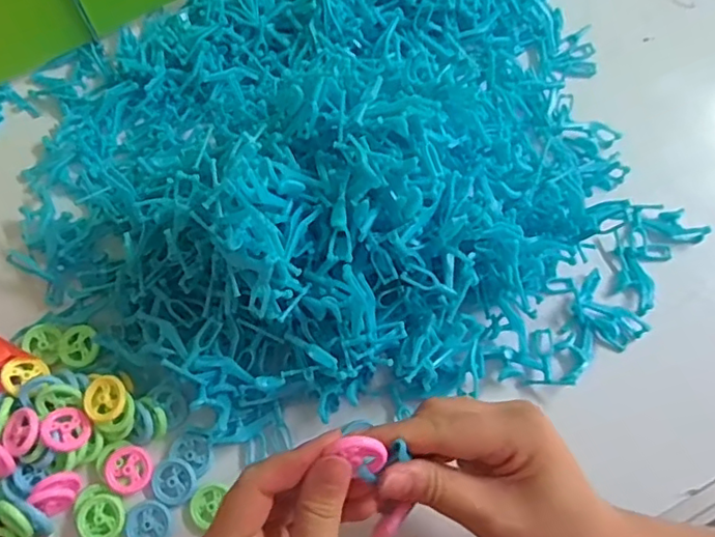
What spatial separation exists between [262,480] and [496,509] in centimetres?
11.0

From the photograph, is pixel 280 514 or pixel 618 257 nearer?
pixel 280 514

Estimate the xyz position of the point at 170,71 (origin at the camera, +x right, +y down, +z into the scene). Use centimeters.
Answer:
(-15.0, -15.6, 47.9)

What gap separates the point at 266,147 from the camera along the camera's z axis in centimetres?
38.2

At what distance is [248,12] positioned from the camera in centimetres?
49.1

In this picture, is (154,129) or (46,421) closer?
(46,421)

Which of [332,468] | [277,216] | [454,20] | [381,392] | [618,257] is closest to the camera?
[332,468]

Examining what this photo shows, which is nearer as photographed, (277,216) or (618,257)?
(277,216)

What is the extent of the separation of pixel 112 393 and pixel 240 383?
8.3 centimetres

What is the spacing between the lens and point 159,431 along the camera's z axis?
37.7 centimetres

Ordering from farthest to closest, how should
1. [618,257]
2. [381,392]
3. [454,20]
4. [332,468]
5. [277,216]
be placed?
1. [454,20]
2. [618,257]
3. [381,392]
4. [277,216]
5. [332,468]

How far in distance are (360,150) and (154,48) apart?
0.772 ft

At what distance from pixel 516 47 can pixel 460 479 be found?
1.215 ft

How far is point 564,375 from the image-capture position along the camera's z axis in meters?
0.41

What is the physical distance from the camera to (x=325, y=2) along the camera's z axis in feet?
1.57

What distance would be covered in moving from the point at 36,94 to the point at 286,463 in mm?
389

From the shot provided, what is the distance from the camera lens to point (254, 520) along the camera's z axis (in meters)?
0.26

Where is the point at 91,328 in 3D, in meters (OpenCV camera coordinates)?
(-0.185, 0.042, 0.404)

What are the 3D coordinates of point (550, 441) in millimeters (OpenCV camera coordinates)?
(92, 83, 286)

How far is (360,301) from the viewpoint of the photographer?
36.7cm

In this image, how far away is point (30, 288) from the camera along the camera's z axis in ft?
1.40

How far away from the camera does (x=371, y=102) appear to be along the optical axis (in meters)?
0.37

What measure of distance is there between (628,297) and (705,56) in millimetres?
239
